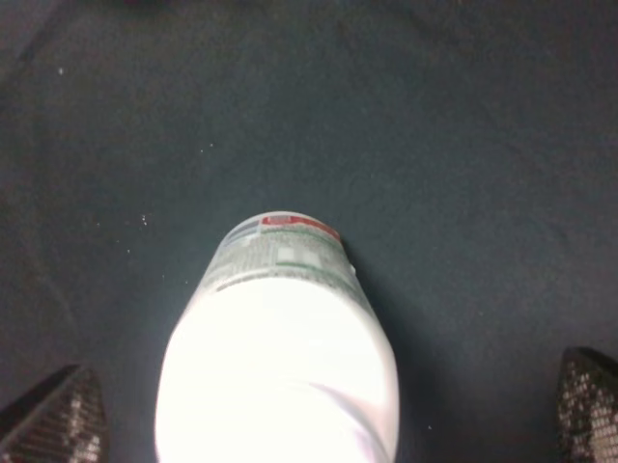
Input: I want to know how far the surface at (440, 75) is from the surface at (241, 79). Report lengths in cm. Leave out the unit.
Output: 7.7
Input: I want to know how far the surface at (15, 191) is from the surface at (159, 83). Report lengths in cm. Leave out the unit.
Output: 6.8
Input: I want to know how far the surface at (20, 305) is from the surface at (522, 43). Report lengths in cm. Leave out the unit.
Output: 22.1
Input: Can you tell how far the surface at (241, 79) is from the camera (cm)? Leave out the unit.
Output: 22.4
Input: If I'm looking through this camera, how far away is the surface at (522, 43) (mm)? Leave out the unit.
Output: 232
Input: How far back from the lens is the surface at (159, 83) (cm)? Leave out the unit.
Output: 22.2
